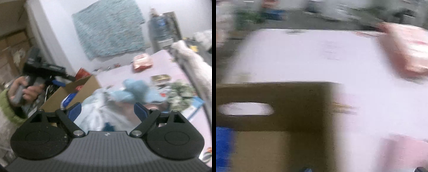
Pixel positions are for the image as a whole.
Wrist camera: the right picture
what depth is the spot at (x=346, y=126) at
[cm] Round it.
39

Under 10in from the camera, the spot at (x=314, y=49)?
no

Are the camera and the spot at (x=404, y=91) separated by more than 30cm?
yes

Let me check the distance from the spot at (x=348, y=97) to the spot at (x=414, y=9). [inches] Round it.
52

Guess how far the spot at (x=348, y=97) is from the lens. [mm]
442

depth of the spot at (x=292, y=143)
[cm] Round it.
35

